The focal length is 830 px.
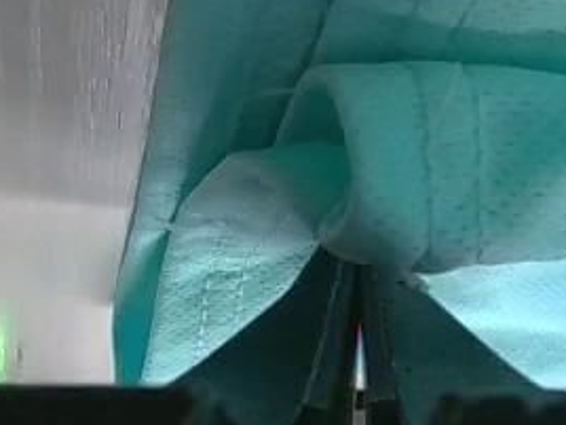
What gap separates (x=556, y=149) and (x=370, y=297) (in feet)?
0.10

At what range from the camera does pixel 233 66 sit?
98 millimetres

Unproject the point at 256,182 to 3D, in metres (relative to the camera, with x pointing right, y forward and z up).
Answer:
(-0.004, 0.115, 0.004)

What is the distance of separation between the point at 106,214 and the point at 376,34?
0.06 meters

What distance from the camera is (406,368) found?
0.261 feet

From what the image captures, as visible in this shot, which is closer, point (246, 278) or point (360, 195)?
point (360, 195)

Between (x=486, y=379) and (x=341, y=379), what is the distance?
0.047 feet

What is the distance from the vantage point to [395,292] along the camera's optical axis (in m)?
0.10

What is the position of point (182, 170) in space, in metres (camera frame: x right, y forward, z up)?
(-0.015, 0.120, 0.006)

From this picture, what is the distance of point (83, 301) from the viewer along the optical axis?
0.596ft

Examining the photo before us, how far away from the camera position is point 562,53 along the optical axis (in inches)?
3.88

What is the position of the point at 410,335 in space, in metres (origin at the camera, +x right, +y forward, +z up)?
(0.014, 0.089, -0.013)

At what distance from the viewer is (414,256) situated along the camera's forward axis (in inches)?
4.21

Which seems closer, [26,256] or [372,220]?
[372,220]

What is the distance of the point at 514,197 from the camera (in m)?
0.10

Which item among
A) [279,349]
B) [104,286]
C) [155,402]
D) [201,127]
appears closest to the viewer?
[155,402]

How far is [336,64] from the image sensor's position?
98 mm

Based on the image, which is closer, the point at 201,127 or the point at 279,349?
the point at 279,349

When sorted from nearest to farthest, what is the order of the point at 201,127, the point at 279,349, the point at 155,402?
1. the point at 155,402
2. the point at 279,349
3. the point at 201,127

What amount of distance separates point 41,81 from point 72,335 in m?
0.12

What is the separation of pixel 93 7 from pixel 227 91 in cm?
2.3

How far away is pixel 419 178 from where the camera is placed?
10.1 cm
